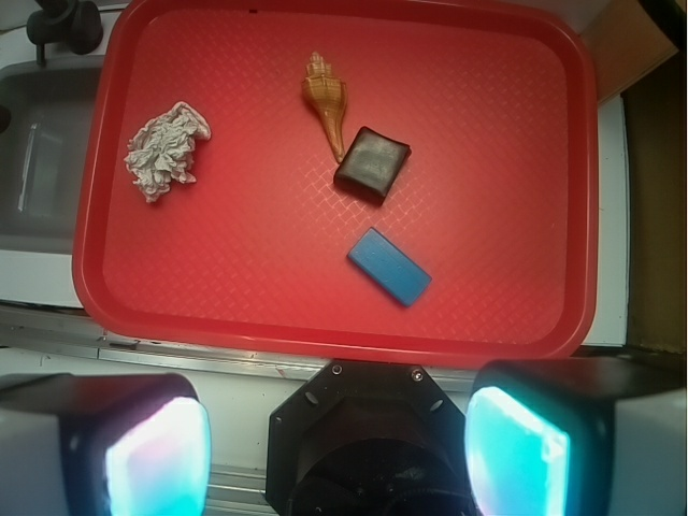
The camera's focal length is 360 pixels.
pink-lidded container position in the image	No pink-lidded container visible.
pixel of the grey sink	(38, 151)
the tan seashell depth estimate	28.4 centimetres.
